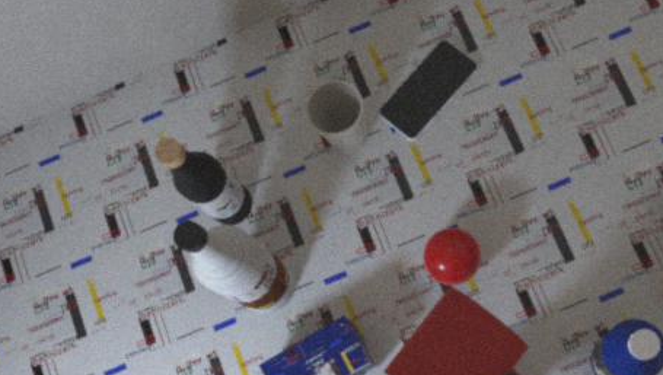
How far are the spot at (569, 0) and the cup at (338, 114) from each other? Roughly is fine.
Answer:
14 in.
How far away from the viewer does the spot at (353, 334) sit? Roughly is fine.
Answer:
41 in.
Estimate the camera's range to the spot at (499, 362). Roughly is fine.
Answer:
24 in.
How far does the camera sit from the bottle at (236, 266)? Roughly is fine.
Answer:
38 in.
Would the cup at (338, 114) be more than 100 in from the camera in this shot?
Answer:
No.
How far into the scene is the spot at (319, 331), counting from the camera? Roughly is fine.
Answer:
42 in.
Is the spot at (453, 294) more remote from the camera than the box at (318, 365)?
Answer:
No.
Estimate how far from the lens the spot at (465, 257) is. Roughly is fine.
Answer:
42 in.
